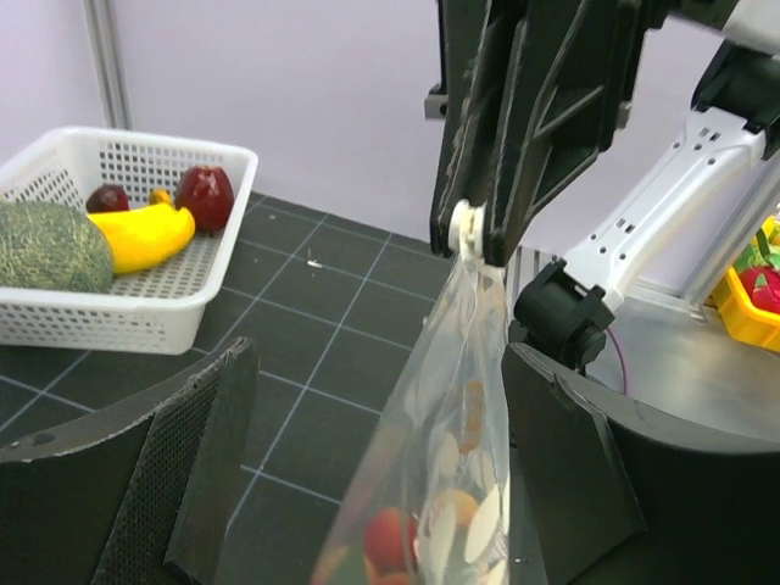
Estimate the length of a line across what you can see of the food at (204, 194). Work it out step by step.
True span ≈ 8.5 cm
Opposite edges: (204, 166), (204, 232)
Span in the image = 232 - 166 = 66 px
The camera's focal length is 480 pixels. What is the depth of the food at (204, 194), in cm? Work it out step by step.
Depth = focal length · true span / span in the image = 480 · 8.5 / 66 = 61.8 cm
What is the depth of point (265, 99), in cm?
74.8
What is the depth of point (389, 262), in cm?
69.5
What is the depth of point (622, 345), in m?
0.638
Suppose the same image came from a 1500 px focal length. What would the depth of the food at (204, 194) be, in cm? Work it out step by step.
Depth = focal length · true span / span in the image = 1500 · 8.5 / 66 = 193.2 cm
